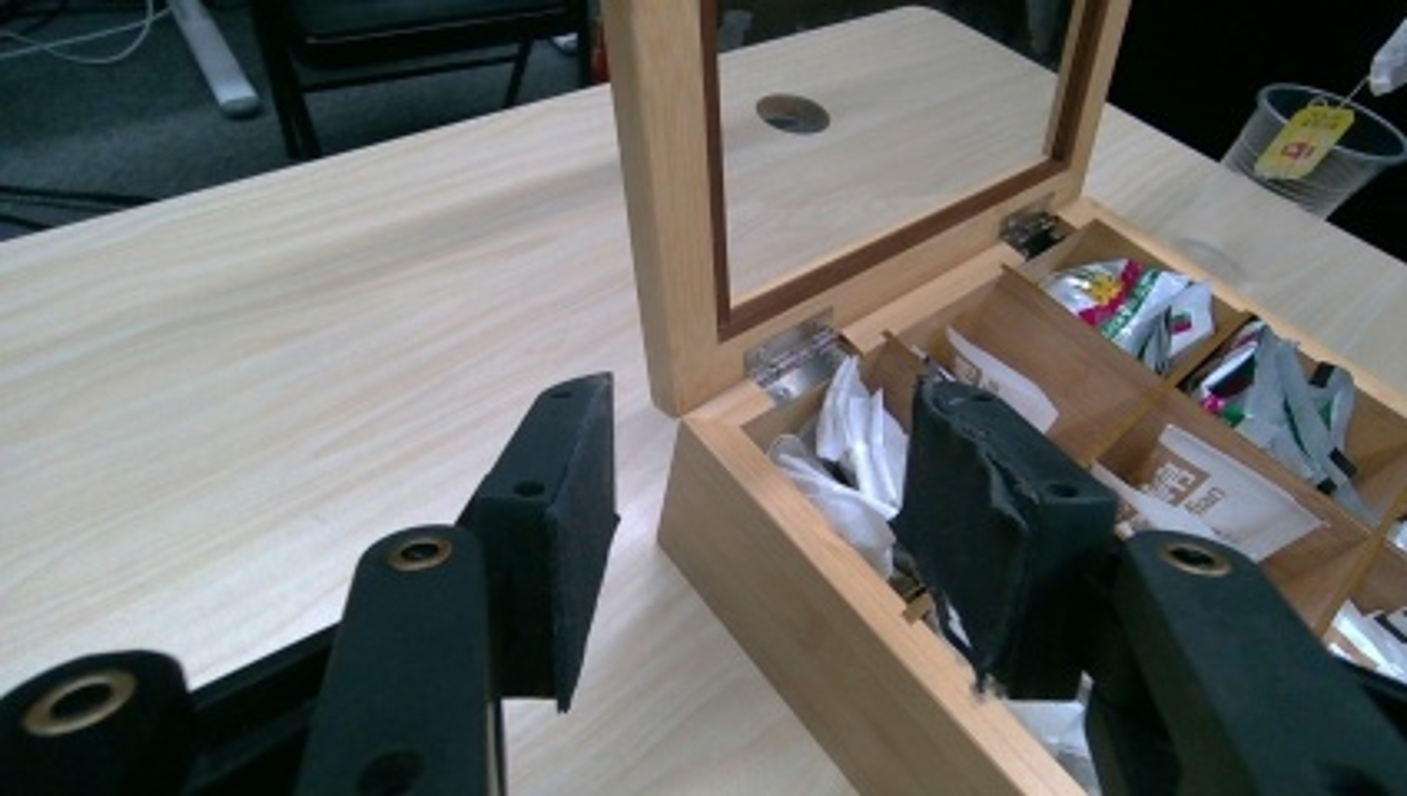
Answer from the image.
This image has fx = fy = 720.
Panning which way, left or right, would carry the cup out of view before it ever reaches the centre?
left
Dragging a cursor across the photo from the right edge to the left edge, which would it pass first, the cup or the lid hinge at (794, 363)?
the cup
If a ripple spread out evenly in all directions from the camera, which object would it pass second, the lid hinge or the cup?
the cup
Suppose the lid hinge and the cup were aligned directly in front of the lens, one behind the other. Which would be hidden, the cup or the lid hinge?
the cup
